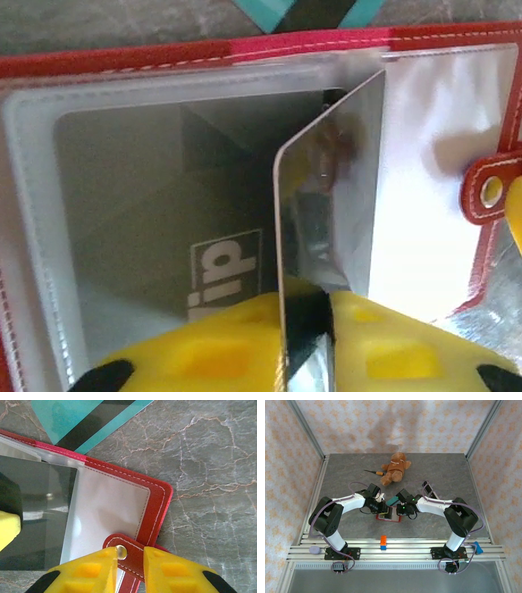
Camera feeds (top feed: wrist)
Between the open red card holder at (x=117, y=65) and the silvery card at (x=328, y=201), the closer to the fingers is the silvery card.
